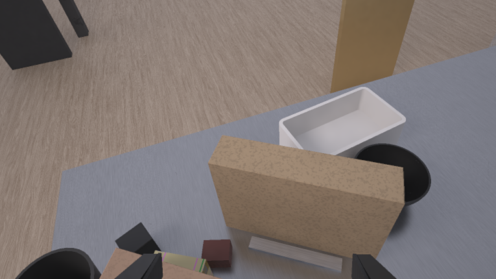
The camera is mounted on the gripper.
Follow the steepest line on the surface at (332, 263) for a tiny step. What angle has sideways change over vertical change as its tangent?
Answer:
About 90°.
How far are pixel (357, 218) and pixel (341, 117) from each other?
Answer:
About 24.6 centimetres.
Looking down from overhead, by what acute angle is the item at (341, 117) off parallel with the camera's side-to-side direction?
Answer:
About 25°.
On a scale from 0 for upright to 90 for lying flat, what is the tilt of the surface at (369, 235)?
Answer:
About 0°.
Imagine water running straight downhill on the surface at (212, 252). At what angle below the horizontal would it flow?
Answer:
About 0°.
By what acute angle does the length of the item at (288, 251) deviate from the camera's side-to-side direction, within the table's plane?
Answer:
About 18°.
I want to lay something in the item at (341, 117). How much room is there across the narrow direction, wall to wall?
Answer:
About 8.3 centimetres.
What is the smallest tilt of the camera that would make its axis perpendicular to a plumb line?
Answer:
About 47°.
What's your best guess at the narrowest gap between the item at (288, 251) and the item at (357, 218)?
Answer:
About 0.5 centimetres.
